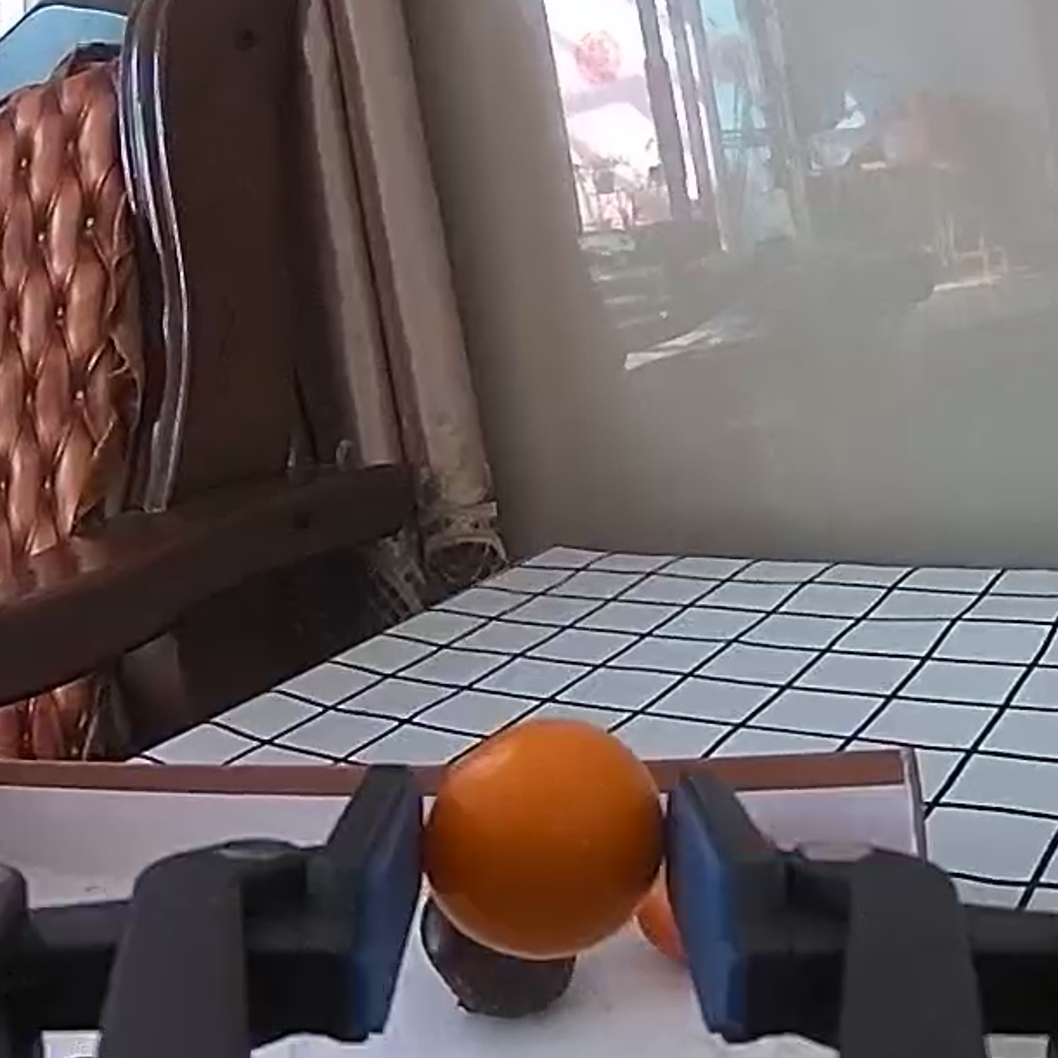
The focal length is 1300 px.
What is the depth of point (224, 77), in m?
0.72
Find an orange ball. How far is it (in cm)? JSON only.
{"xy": [542, 833], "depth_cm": 12.9}
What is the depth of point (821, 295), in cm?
66.7
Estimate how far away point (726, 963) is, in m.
0.10
